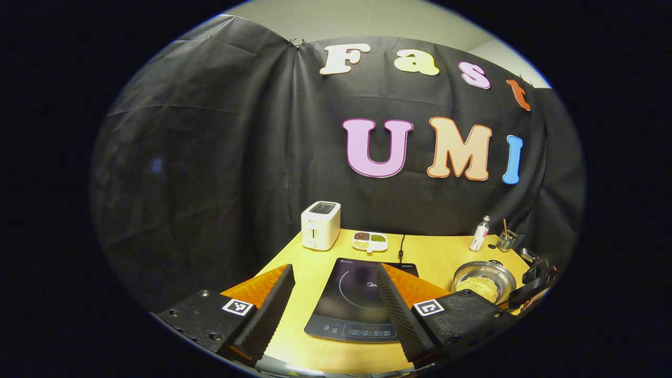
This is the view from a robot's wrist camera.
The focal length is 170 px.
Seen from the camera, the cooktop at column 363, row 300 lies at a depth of 34 centimeters.
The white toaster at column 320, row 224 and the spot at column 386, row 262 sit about 29 centimeters from each other.
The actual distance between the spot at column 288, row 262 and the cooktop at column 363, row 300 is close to 31 centimeters.
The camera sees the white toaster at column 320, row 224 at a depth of 59 centimeters.
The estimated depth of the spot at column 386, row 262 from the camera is 54 centimeters.
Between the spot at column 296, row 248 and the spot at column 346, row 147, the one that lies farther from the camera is the spot at column 346, row 147.
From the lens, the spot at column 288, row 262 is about 53 centimeters away.
